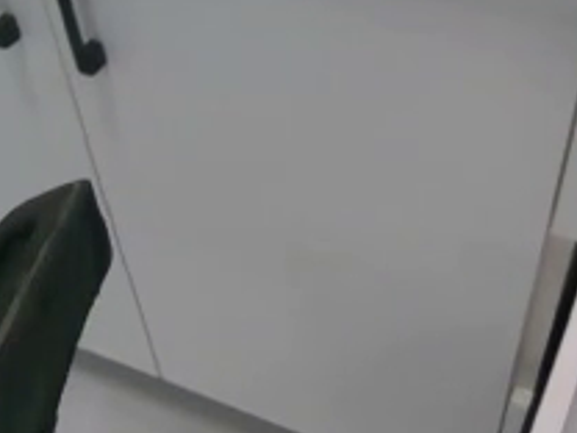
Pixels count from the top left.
Question: When you look at this photo, can you tell me which of the two, the point at (220, 395) or the point at (520, 179), is positioned farther away from the camera that took it? Reply in plain English.
Answer: Of the point at (220, 395) and the point at (520, 179), the more distant from the viewpoint is the point at (220, 395).

Question: How far is the point at (570, 337) from me, looking through this camera in meters? Round it. Reply in plain English.
Answer: The point at (570, 337) is at a depth of 0.57 m.

Question: Depth order question: does the point at (309, 356) come after the point at (514, 167) going away from the camera? Yes or no?
Answer: yes

Question: ok so the point at (223, 284) and the point at (198, 395), which one is further away from the camera in this shot
Reply in plain English.
Answer: Comparing how far the point at (223, 284) and the point at (198, 395) are from the camera, the farther is the point at (198, 395).

